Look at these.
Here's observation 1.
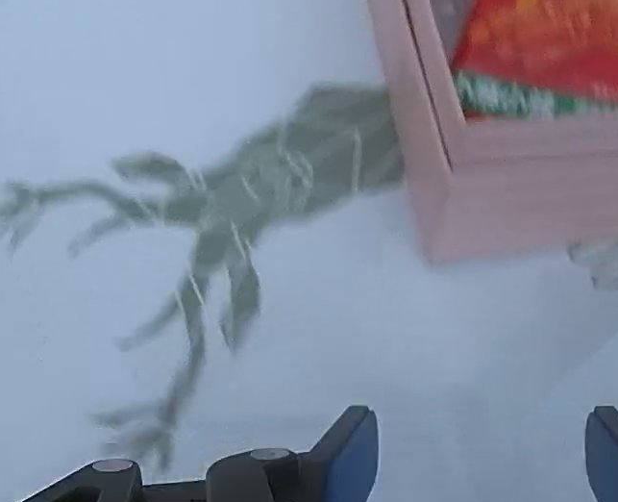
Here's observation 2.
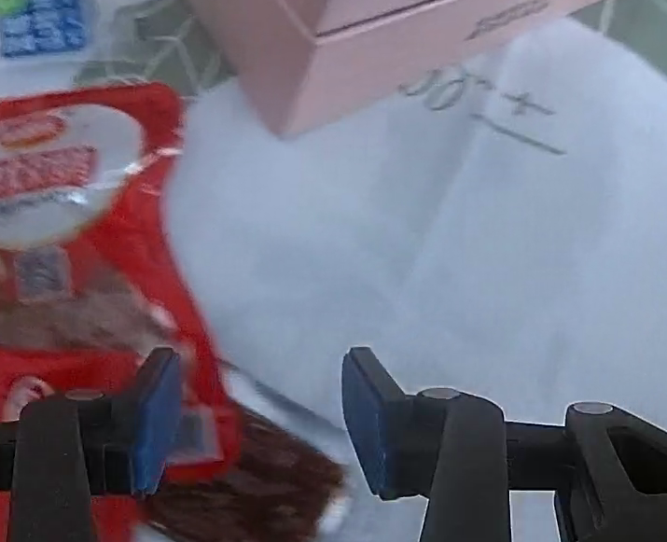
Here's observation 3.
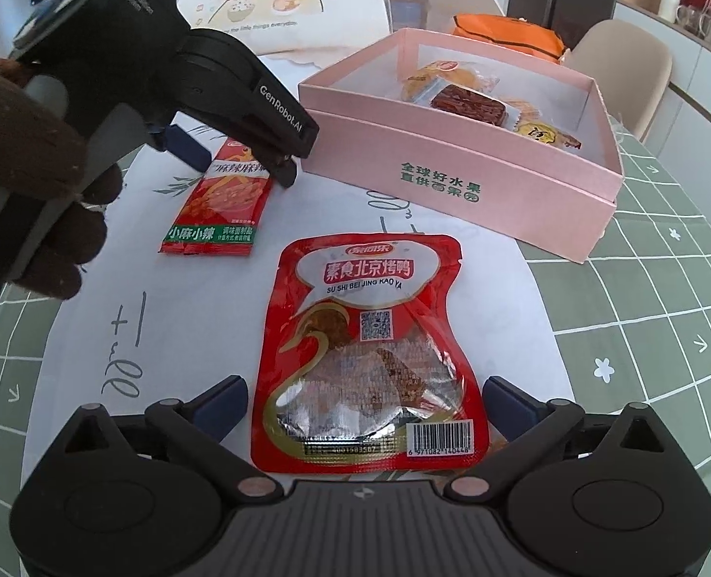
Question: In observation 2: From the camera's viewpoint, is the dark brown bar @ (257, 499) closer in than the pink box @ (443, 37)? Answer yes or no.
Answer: yes

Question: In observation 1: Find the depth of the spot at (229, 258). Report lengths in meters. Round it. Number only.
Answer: 0.23

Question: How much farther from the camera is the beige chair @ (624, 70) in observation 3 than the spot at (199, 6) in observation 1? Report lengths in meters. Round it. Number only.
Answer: 0.44

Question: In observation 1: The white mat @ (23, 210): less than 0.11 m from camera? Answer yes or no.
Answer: no

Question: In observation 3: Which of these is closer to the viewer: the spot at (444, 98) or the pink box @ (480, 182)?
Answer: pink box @ (480, 182)

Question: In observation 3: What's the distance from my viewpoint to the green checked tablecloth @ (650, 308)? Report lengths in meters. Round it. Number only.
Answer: 0.17

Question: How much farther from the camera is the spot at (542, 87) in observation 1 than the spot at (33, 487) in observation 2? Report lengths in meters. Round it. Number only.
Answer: 0.13

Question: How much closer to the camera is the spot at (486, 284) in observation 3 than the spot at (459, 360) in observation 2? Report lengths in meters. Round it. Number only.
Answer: 0.03

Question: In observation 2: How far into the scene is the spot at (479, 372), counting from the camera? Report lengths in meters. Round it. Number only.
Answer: 0.21

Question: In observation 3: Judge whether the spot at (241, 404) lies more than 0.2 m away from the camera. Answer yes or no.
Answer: no

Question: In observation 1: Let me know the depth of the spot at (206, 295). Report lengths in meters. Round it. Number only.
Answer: 0.22

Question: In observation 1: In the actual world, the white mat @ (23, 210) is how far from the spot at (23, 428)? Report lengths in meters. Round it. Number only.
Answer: 0.08

